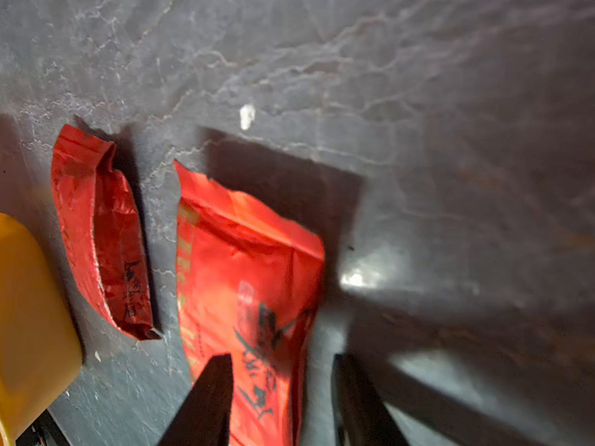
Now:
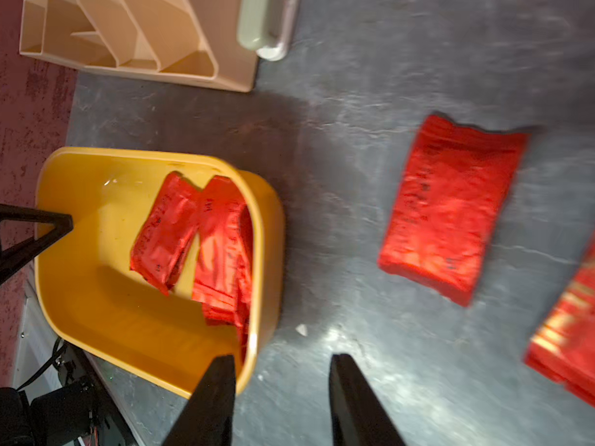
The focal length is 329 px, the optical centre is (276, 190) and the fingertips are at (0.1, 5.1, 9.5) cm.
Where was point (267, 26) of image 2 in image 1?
out of view
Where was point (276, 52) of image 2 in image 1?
out of view
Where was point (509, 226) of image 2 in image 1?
[157, 249]
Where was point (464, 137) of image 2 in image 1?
[83, 152]
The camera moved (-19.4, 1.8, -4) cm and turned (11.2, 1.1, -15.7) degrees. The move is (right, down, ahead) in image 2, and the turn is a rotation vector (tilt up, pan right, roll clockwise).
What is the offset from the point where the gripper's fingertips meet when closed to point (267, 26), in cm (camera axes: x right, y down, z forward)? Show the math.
In image 1: out of view, so can't triangulate
Estimated depth: about 25.7 cm
Right of the camera: about -0.8 cm
Down from the camera: about -12.0 cm
From the fingertips = (right, down, depth) - fingertips = (-0.8, -12.0, 25.7) - (0.1, 5.1, 9.5) = (-0.9, -17.1, 16.2) cm
Would closing now pinch that exact spot? no
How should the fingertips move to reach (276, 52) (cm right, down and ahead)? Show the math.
In image 1: out of view, so can't triangulate
Estimated depth: about 27.6 cm
Right of the camera: about -0.1 cm
Down from the camera: about -10.8 cm
From the fingertips = (right, down, depth) - fingertips = (-0.1, -10.8, 27.6) - (0.1, 5.1, 9.5) = (-0.2, -15.9, 18.1) cm
Would closing now pinch that exact spot? no
